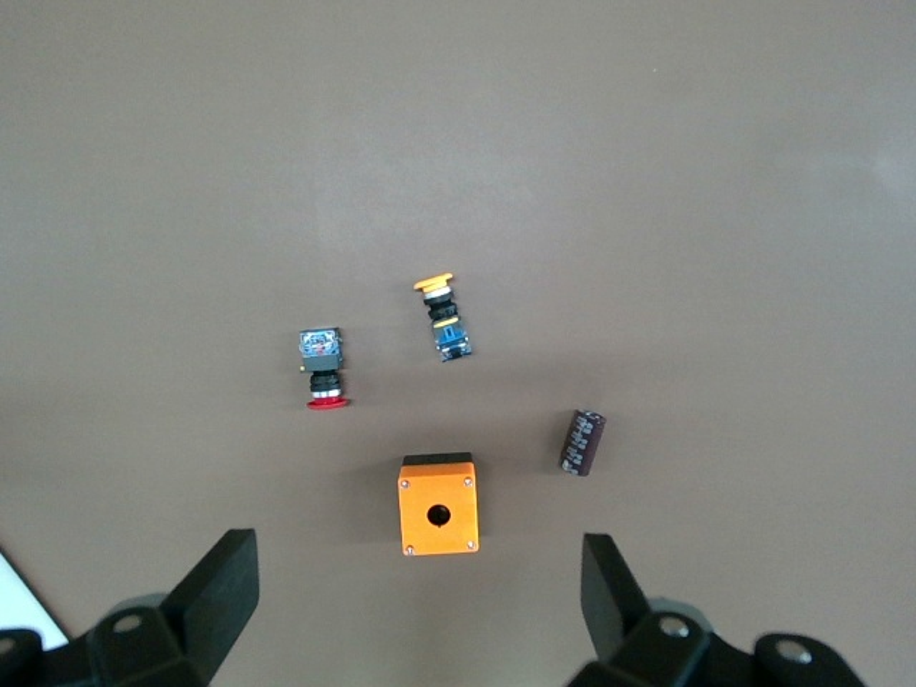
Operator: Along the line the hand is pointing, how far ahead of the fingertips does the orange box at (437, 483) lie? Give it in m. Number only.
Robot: 0.339
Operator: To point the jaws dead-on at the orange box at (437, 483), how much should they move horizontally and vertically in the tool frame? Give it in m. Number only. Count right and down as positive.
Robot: (-0.009, 0.107)
